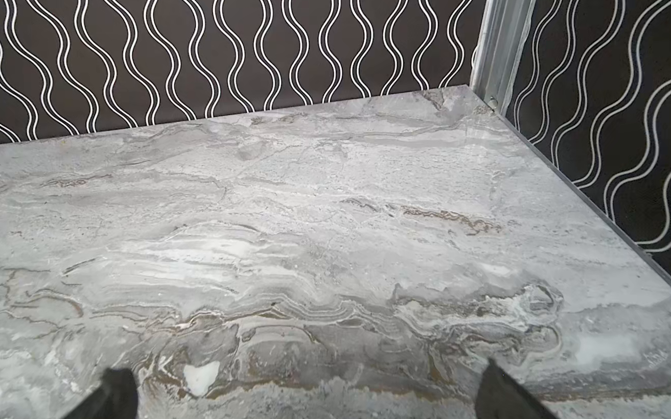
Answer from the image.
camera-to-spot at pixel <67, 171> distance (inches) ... 14.3
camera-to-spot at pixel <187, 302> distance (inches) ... 9.3
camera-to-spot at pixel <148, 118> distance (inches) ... 17.7
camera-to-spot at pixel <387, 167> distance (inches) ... 13.3
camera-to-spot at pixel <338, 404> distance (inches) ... 7.4
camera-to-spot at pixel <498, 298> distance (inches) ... 9.2
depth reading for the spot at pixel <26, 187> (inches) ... 13.6
